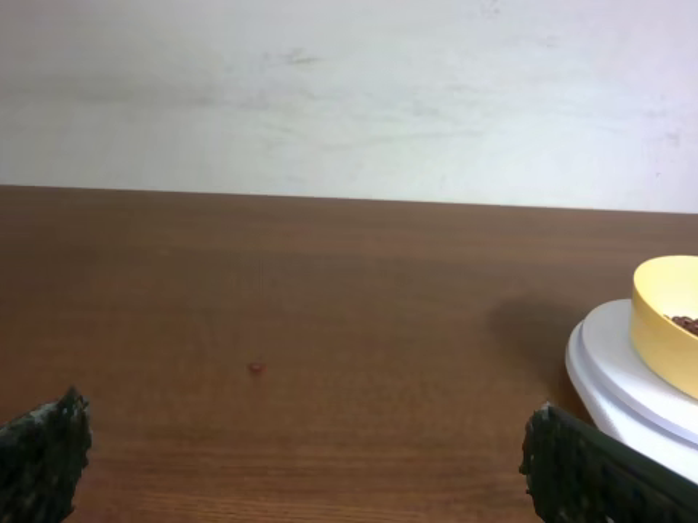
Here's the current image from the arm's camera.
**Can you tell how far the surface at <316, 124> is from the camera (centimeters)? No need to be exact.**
58 centimeters

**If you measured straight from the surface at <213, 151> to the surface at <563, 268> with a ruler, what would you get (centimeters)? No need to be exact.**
43 centimeters

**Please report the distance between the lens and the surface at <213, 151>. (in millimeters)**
599 millimeters

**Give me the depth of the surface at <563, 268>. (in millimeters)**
505 millimeters

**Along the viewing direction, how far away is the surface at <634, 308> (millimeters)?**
314 millimeters

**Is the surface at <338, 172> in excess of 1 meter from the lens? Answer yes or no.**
No

